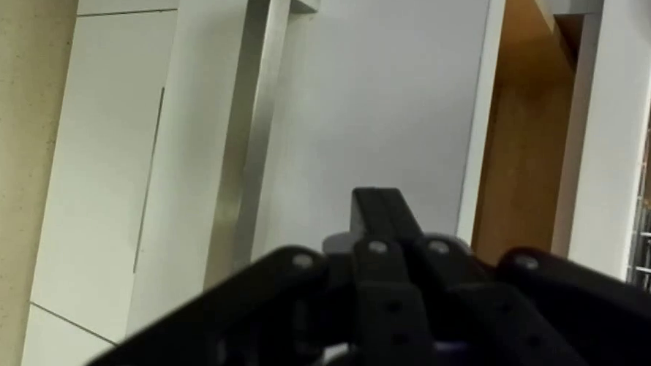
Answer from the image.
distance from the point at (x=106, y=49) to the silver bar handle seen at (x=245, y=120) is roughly 68 centimeters
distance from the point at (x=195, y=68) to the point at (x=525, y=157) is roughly 48 centimeters
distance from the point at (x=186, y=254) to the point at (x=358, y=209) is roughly 12 centimeters
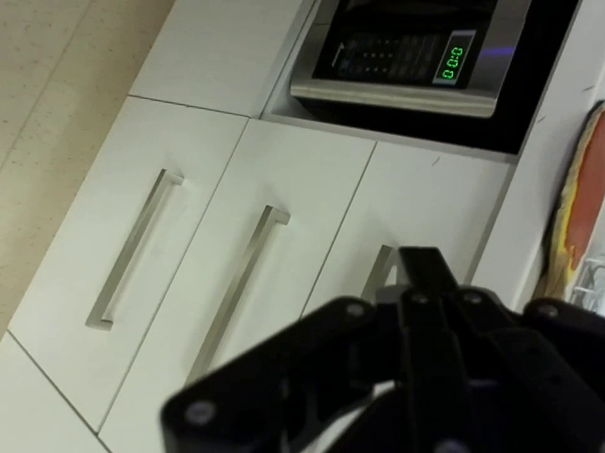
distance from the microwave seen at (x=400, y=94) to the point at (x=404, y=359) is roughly 48 centimeters
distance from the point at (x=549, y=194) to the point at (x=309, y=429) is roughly 32 centimeters
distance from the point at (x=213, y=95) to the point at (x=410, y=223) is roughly 41 centimeters
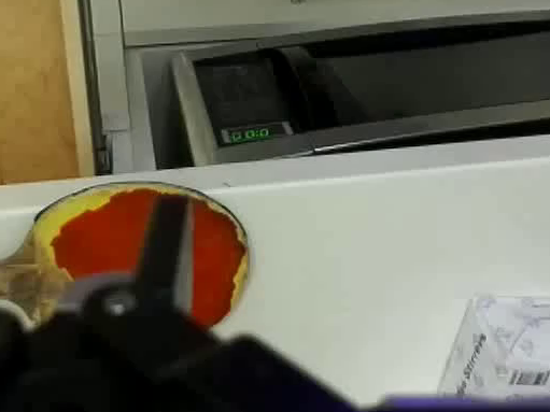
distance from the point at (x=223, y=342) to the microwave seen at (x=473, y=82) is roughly 78 centimeters
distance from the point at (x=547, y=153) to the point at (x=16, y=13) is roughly 44 centimeters
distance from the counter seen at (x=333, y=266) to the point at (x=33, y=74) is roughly 30 centimeters
